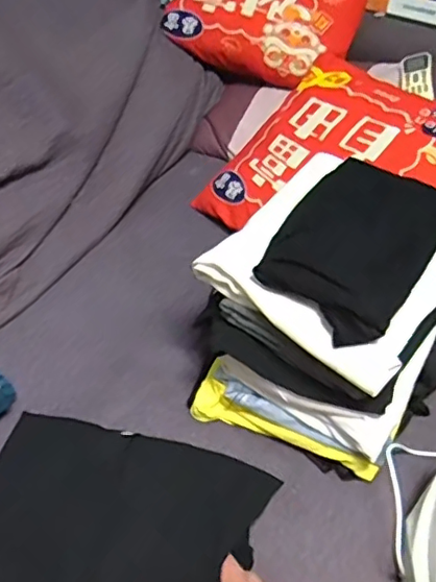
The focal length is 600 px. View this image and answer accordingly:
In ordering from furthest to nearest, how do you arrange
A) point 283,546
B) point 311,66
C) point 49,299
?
point 311,66
point 49,299
point 283,546

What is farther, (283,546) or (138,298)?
(138,298)

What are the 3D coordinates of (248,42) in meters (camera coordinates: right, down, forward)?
(0.054, -0.440, 1.050)

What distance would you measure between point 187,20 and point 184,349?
2.038 ft

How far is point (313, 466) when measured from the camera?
66.0 centimetres

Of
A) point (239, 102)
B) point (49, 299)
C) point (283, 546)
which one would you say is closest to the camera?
point (283, 546)

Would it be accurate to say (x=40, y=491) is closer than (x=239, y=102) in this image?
Yes

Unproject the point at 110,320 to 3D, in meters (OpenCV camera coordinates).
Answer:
(-0.155, 0.043, 0.863)

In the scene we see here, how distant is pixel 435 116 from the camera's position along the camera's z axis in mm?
859

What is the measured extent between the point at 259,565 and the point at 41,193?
0.579m

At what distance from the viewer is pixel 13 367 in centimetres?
77.9

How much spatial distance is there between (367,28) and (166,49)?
15.10 inches

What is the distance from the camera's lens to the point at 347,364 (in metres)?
0.565

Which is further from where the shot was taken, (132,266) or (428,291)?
(132,266)

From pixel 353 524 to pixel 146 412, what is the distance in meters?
0.268

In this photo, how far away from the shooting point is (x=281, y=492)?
628 mm

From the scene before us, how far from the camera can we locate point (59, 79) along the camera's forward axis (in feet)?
3.060

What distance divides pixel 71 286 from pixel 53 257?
0.050 metres

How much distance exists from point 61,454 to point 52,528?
0.263ft

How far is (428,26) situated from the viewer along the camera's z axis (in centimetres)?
109.7

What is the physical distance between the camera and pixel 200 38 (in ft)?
3.526

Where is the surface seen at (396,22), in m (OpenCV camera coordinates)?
(0.339, -0.509, 1.124)

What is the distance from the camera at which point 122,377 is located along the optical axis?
0.787 meters
